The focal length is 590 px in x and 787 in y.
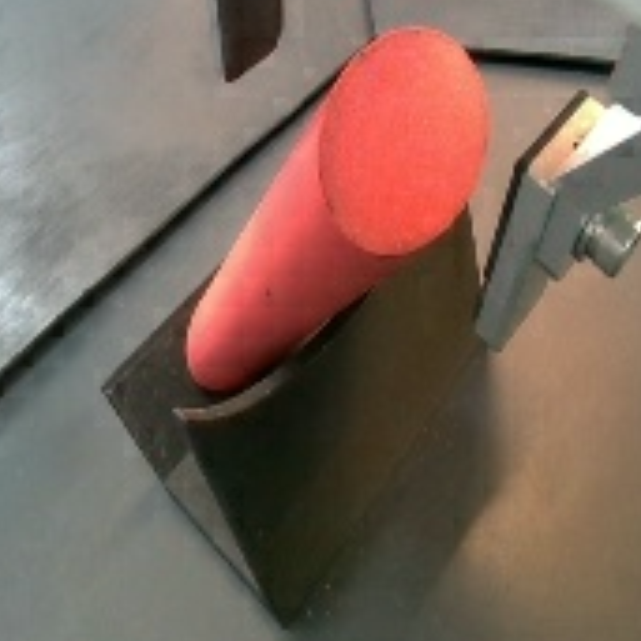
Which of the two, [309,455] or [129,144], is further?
[129,144]

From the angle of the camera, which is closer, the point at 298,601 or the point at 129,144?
the point at 298,601

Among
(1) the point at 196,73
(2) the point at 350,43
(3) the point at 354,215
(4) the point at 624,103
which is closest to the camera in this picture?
(4) the point at 624,103

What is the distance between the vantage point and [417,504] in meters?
0.21

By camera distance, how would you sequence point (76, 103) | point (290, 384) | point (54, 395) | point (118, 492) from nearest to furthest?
point (290, 384) < point (118, 492) < point (54, 395) < point (76, 103)

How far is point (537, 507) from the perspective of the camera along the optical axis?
7.55 inches

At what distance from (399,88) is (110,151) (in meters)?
0.30

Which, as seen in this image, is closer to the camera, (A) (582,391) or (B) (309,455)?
(B) (309,455)

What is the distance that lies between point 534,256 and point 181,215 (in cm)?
31.9

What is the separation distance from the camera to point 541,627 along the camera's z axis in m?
0.17

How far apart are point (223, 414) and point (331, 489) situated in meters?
0.05

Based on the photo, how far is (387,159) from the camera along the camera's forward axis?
127 millimetres

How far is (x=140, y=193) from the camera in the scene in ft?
1.26

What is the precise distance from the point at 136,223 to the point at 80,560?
0.18 meters

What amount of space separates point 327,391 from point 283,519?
0.03m

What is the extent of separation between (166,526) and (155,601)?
0.03 m

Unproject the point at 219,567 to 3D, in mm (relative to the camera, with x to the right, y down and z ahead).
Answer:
(-37, 68, 218)

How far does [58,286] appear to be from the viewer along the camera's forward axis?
0.36 meters

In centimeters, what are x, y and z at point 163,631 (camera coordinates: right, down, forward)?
(-5.5, 8.2, 21.0)

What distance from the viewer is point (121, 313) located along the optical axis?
13.80 inches

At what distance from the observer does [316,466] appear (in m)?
0.19

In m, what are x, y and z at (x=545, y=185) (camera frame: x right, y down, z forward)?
(0.041, -0.018, 0.105)

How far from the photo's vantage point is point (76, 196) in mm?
373
